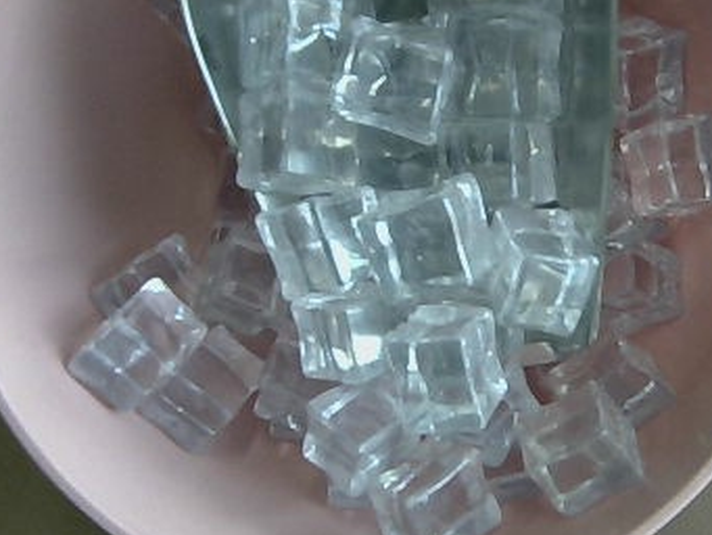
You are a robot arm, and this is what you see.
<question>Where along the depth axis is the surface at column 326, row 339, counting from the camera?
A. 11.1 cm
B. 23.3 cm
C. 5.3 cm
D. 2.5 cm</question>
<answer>B.</answer>
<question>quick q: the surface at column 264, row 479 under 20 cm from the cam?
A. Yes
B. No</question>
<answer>B.</answer>
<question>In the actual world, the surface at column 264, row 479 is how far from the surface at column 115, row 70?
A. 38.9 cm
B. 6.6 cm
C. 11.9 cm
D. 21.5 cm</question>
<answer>C.</answer>
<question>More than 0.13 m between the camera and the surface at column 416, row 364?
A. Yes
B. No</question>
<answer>A.</answer>
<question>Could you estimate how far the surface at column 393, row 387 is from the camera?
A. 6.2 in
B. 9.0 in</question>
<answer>B.</answer>
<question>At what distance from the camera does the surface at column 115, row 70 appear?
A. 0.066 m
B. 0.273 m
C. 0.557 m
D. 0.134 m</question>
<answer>B.</answer>
